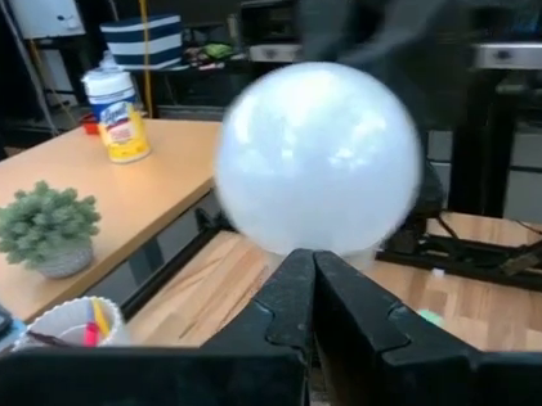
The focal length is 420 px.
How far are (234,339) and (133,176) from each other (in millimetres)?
958

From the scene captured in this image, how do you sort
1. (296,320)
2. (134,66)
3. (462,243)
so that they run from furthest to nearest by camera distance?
(134,66)
(462,243)
(296,320)

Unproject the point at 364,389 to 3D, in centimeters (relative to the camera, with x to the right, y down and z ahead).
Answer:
(1.4, 2.8, 6.3)

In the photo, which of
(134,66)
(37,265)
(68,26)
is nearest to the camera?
(37,265)

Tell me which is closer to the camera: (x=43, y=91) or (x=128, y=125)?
(x=128, y=125)

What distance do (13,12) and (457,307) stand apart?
428.3cm

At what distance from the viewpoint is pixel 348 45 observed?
182 mm

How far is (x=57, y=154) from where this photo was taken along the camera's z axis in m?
1.168

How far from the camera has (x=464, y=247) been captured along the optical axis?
67.5cm

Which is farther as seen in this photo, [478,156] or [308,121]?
[478,156]

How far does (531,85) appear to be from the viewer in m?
0.169

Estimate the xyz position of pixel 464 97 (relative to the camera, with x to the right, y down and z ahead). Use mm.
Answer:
(78, -43, 167)

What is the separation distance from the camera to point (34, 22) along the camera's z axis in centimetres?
352.8

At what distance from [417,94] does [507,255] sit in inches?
22.18

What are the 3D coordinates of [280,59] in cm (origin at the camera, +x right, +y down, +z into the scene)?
(0.5, -8.1, 23.3)

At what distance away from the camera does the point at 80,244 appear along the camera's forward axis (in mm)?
630

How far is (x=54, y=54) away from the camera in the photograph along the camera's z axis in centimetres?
370.1

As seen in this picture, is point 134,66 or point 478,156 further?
point 134,66

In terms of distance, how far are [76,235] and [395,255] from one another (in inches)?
19.78

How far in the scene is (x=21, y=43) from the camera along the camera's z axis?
3.553m

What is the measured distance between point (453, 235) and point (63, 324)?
0.593 metres

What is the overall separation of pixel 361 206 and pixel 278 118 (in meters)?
0.031

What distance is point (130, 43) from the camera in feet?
7.074
